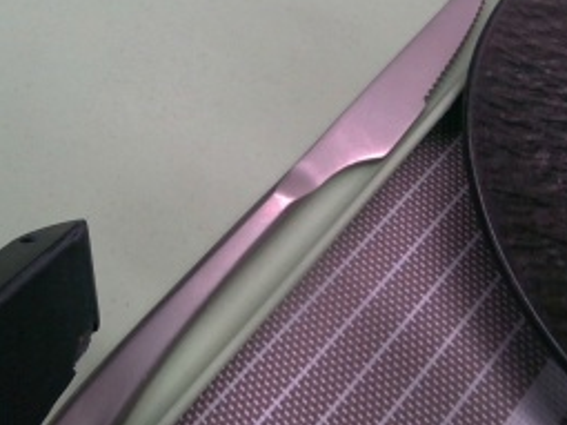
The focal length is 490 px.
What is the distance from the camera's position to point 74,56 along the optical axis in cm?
18.6

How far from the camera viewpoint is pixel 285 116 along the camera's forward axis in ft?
0.567

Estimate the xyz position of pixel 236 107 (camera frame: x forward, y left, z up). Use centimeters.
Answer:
(17.5, 1.7, 3.8)

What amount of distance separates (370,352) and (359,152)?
2.51 inches

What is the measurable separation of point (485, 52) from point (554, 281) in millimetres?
74

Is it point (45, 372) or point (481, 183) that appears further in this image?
point (481, 183)

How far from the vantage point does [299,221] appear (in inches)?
6.15

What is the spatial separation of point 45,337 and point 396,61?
0.478 ft

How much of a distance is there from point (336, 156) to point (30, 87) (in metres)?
0.118

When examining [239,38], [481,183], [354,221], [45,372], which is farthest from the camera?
[239,38]

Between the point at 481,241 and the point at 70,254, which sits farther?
the point at 481,241

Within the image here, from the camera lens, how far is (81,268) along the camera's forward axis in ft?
0.287

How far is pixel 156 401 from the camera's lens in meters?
0.138

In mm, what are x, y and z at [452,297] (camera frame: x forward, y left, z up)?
(149, -52, -26)

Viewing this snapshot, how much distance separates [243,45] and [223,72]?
1.4 centimetres

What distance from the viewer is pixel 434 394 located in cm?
13.9

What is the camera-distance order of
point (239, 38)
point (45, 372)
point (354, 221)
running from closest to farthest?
1. point (45, 372)
2. point (354, 221)
3. point (239, 38)

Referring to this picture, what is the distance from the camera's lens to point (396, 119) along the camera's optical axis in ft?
0.541

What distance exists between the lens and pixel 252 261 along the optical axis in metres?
0.152

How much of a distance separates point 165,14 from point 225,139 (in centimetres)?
6.3

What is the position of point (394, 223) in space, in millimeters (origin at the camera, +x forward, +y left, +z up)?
(158, -36, -4)

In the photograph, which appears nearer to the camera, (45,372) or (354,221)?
(45,372)

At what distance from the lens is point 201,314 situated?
0.147 m
